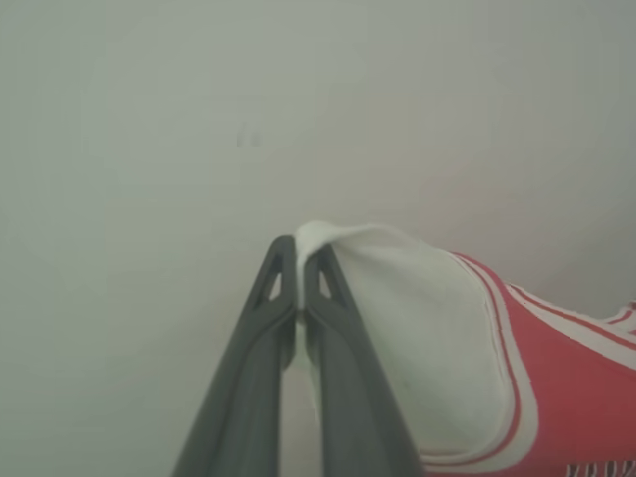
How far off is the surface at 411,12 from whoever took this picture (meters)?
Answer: Estimated at 0.275 m.
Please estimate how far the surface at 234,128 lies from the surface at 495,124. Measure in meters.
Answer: Best guess: 0.206 m.
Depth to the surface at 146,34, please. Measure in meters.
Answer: That's 0.250 m.
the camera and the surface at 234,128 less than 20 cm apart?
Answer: no
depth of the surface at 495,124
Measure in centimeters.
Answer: Depth: 31.7 cm.
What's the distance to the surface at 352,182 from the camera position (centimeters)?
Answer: Roughly 31.3 cm.
